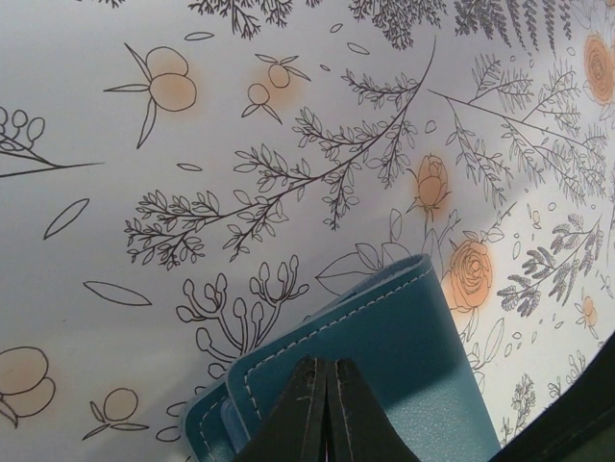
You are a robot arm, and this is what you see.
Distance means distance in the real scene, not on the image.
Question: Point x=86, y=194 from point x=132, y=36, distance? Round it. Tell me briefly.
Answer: Around 4 cm, point to point.

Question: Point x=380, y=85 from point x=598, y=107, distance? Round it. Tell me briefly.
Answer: Around 18 cm, point to point.

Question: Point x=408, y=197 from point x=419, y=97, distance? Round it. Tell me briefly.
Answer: Around 4 cm, point to point.

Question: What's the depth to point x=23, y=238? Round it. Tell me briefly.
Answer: About 8 cm from the camera.

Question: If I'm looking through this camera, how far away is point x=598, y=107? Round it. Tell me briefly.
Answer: Point x=598, y=107 sits about 23 cm away.

